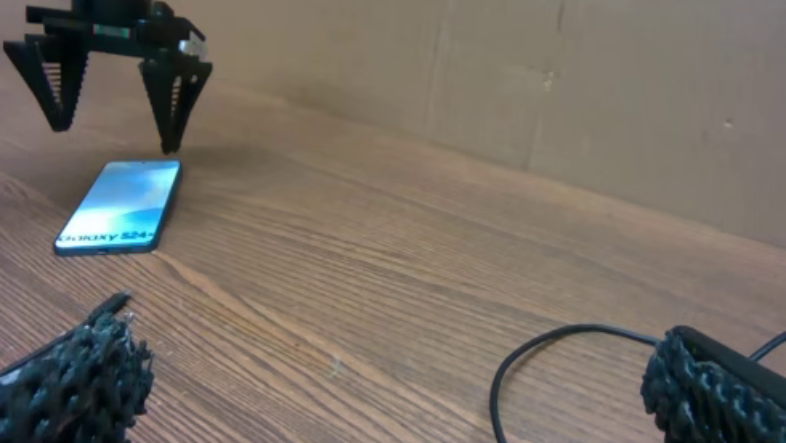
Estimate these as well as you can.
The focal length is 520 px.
Query: how much to nudge the hand left or right for the phone
Result: left by 24.9 centimeters
Query: Question for the scene: gripper goes 20 centimeters ahead in its facing direction — is the phone still beyond it?
Result: yes
